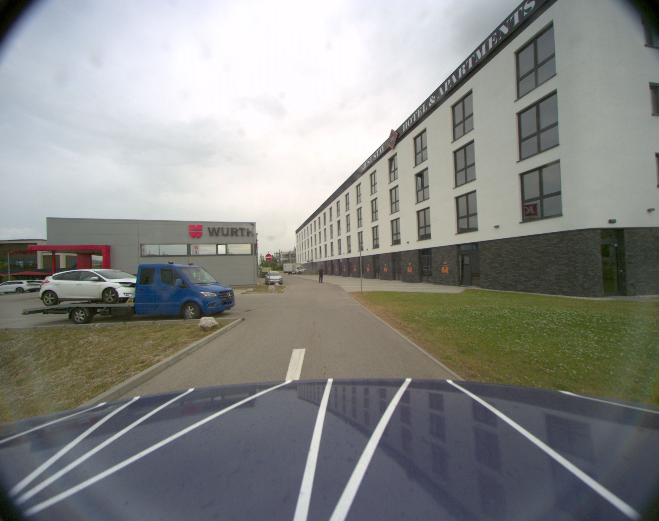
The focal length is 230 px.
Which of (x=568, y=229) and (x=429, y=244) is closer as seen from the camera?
(x=568, y=229)

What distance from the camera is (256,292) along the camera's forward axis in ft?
56.9

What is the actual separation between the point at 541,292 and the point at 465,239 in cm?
517

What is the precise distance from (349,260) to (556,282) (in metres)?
25.9

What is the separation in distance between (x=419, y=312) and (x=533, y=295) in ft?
24.7

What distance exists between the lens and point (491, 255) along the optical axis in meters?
13.4

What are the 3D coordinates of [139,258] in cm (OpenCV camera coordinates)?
(-1741, -38, 2109)

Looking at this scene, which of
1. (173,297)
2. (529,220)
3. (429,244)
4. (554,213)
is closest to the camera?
(173,297)

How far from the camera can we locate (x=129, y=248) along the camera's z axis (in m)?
20.9

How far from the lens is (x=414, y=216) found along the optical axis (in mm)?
19983

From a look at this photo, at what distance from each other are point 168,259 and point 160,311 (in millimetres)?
15996

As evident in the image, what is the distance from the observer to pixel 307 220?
62532 millimetres

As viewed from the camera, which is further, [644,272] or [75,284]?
[644,272]

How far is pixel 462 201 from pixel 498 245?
4.33 m

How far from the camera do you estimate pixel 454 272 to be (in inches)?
633

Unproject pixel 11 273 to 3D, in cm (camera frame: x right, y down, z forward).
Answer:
(-4597, 149, 3330)

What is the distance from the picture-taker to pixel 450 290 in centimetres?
1449

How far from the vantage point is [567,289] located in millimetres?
10177

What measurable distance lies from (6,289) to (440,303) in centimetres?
5137

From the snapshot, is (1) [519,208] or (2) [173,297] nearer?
(2) [173,297]

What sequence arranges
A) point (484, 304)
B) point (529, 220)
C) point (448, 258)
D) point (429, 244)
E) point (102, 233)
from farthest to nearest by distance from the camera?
point (102, 233)
point (429, 244)
point (448, 258)
point (529, 220)
point (484, 304)

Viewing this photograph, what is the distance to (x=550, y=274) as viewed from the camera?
35.2 ft

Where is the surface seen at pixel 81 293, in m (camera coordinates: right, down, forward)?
(-9.78, 1.19, 9.07)
